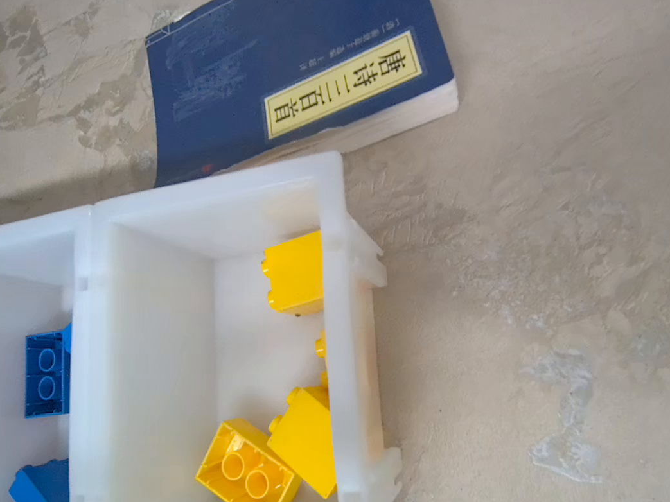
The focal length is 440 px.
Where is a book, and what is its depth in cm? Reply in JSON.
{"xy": [309, 62], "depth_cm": 25.6}
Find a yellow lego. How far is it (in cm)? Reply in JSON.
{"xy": [300, 440], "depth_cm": 20.9}
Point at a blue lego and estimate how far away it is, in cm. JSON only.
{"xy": [39, 488], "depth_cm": 25.0}
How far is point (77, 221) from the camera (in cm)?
20.4
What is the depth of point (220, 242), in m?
0.236
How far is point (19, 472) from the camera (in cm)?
25.3
